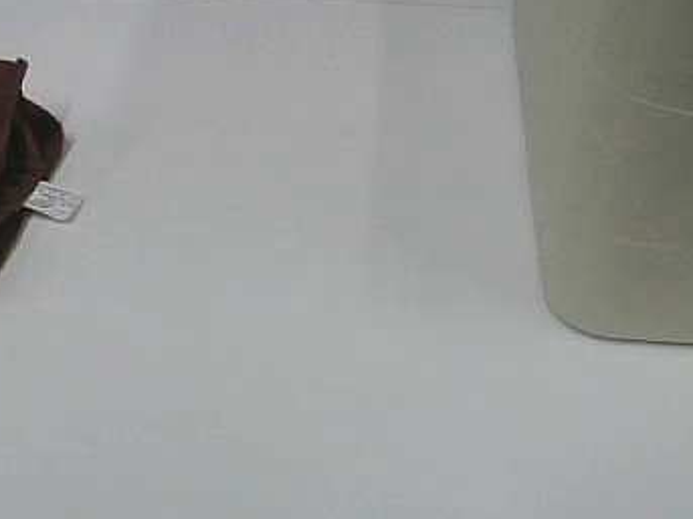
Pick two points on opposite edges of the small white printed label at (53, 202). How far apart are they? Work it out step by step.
Physical size ~ 2.8 cm
Edge pixels: (30, 194), (76, 210)
Size in the image = sqrt((76 - 30)**2 + (210 - 194)**2) = 49 px
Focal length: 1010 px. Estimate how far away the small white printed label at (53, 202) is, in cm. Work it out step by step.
Depth = focal length * physical size / size in the image = 1010 * 2.8 / 49 = 57.7 cm
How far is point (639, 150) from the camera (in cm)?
40.1
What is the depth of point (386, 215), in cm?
54.2
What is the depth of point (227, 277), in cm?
51.2
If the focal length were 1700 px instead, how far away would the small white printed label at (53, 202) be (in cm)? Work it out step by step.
Depth = focal length * physical size / size in the image = 1700 * 2.8 / 49 = 97.1 cm
